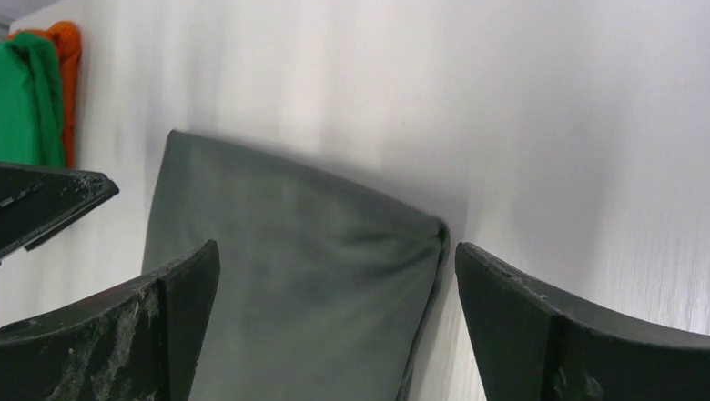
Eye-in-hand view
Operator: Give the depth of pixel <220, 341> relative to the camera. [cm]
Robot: 29.4 centimetres
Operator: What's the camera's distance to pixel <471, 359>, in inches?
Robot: 7.7 inches
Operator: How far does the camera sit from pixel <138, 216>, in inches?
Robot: 14.3 inches
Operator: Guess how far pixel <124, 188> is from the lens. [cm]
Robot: 37.9 centimetres
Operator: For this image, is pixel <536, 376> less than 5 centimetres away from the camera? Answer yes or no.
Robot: no
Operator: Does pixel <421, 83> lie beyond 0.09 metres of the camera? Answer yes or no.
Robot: yes
